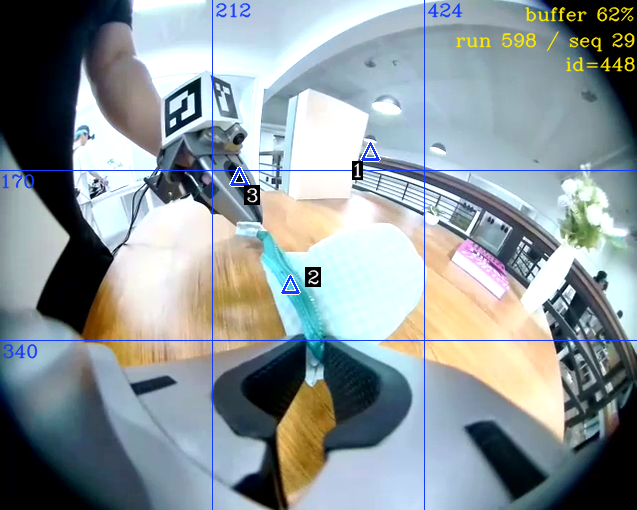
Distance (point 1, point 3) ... 7.468 metres
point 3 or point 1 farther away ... point 1
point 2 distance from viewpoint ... 0.144 metres
